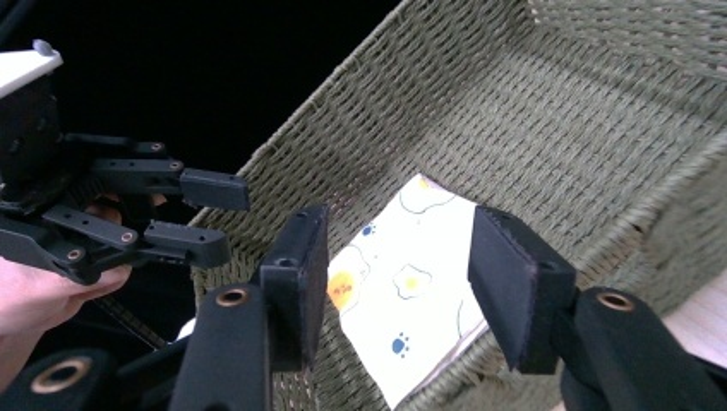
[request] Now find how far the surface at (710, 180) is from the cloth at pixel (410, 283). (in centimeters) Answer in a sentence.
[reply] Going straight from the cloth at pixel (410, 283) to the surface at (710, 180) covers 19.4 centimetres.
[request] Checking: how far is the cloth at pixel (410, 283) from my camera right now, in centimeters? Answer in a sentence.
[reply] The cloth at pixel (410, 283) sits 29.3 centimetres from the camera.
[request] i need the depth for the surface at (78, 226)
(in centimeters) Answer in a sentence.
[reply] The range from the camera to the surface at (78, 226) is 18.7 centimetres.
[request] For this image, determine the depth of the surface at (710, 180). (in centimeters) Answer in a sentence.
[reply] The camera depth at the surface at (710, 180) is 13.7 centimetres.
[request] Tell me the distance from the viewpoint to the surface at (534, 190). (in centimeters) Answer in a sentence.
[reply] The surface at (534, 190) has a depth from the camera of 28.8 centimetres.
